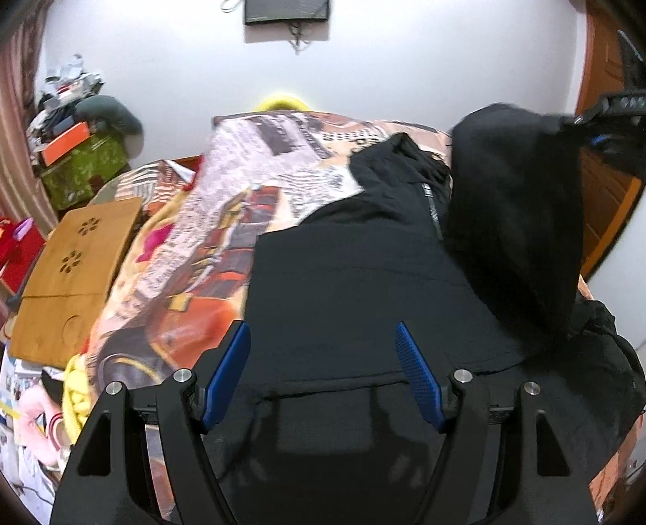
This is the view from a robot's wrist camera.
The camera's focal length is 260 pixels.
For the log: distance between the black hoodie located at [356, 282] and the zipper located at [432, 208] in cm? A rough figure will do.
20 centimeters

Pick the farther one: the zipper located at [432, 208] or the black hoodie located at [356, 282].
The zipper

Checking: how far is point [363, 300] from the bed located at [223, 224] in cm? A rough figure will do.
28 centimeters

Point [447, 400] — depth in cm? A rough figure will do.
6 centimeters

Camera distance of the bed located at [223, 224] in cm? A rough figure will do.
41 centimeters

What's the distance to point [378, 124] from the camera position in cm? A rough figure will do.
59 centimeters

